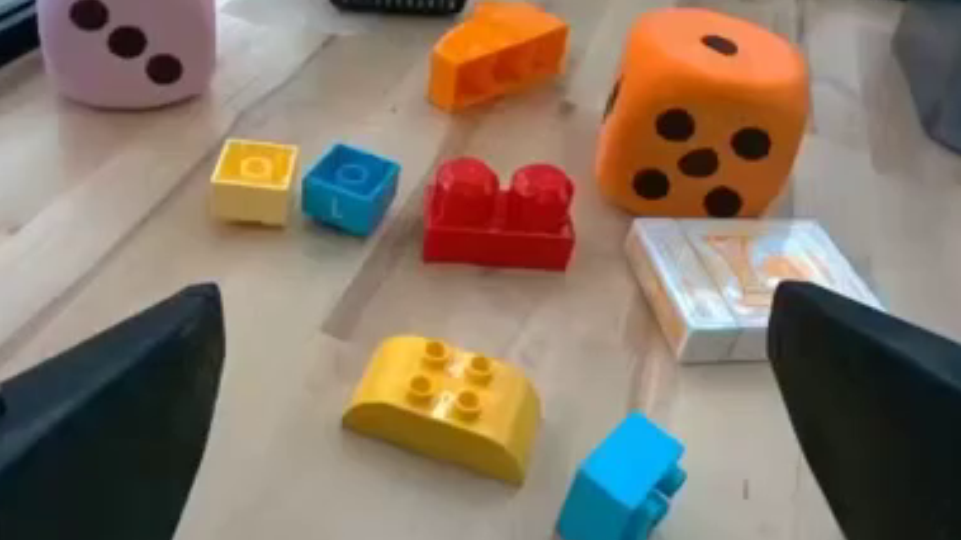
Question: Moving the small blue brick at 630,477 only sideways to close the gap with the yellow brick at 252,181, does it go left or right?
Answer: left

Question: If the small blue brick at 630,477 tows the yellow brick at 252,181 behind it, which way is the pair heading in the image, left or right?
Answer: right

